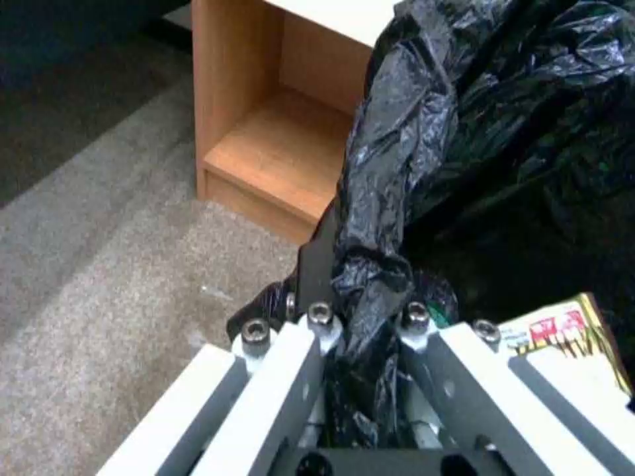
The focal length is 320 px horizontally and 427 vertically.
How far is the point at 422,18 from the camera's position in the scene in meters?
0.136

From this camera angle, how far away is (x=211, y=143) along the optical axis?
542 millimetres

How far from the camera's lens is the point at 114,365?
39.0cm

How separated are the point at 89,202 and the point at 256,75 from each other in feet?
1.102

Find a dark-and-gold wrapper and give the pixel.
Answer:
(563, 327)

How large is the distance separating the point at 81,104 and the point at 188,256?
1.325 ft

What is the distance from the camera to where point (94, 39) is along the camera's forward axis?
1.383ft

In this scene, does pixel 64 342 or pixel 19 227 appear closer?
pixel 64 342

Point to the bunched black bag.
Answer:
(370,199)

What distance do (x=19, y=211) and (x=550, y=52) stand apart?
0.654 m

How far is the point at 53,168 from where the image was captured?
1.808 feet

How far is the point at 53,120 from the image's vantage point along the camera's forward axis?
619 millimetres

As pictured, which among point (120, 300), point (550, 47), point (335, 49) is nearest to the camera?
point (550, 47)

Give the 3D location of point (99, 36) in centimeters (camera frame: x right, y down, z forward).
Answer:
(-28.7, -20.1, 42.5)

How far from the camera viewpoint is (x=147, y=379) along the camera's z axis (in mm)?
389

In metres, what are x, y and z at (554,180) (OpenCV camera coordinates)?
(0.138, -0.025, 0.185)

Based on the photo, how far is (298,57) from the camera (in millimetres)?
716

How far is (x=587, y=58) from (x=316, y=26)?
601 mm

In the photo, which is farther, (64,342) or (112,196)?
(112,196)
